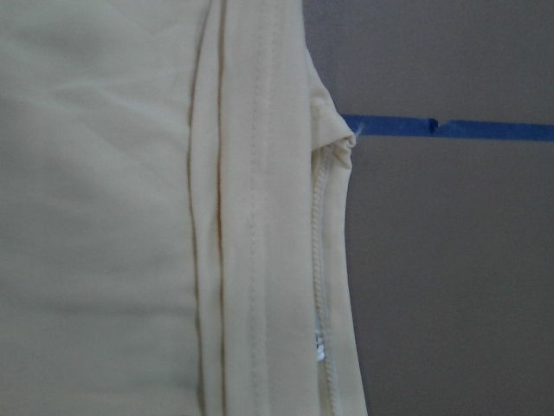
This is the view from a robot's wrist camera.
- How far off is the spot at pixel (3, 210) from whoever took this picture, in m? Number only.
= 0.138
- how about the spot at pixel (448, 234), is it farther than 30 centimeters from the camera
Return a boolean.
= False
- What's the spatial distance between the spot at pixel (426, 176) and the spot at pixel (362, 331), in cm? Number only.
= 8.3
